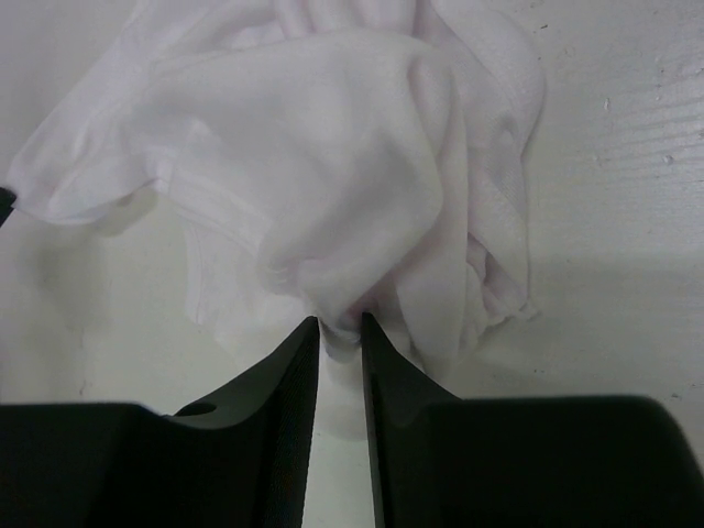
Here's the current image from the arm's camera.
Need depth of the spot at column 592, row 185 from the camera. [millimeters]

123 mm

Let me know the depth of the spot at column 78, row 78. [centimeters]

34.1 cm

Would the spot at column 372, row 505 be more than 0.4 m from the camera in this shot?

No

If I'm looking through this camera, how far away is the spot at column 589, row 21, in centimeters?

12.1 cm

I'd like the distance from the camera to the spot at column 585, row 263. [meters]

0.125 m

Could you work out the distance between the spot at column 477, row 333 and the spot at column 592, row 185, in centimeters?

5.7 cm

